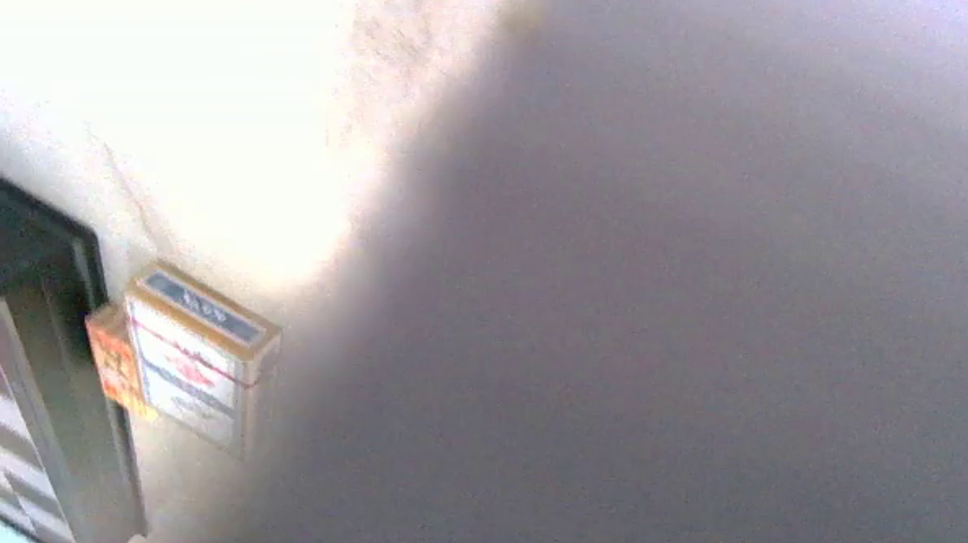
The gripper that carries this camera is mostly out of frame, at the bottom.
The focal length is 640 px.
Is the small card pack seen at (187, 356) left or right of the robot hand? left
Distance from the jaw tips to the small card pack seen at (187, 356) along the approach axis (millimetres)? 142 mm
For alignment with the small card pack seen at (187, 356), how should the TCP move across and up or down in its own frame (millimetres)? left 129 mm and down 59 mm
